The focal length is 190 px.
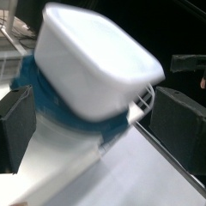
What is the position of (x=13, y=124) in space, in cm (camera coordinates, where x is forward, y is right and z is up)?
(7.6, -3.9, -0.9)

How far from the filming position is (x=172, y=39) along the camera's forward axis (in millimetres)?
1260

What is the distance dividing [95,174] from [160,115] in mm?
414

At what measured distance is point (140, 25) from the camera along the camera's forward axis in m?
1.323

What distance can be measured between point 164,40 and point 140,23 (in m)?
0.204

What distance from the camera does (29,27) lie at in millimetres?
2267

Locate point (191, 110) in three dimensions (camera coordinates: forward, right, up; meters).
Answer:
(0.085, 0.038, -0.003)

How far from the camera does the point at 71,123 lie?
199mm

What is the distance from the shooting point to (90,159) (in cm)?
47.9

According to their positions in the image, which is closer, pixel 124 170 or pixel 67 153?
pixel 67 153

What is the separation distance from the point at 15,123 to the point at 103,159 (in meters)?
0.473

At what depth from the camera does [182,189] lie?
1.991 feet

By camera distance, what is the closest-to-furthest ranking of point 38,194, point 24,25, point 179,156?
point 179,156
point 38,194
point 24,25

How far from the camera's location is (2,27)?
198.8cm

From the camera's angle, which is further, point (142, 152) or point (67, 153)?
point (142, 152)

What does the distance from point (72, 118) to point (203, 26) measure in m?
1.233

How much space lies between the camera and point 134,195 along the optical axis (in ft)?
1.633
